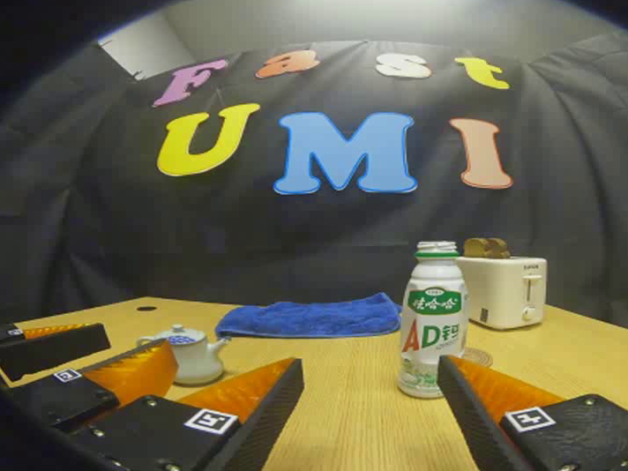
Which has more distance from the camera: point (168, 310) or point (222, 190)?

Point (222, 190)

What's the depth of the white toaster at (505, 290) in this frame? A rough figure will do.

37 cm

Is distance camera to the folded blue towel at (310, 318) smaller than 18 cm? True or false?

False

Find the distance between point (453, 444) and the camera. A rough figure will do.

11 cm

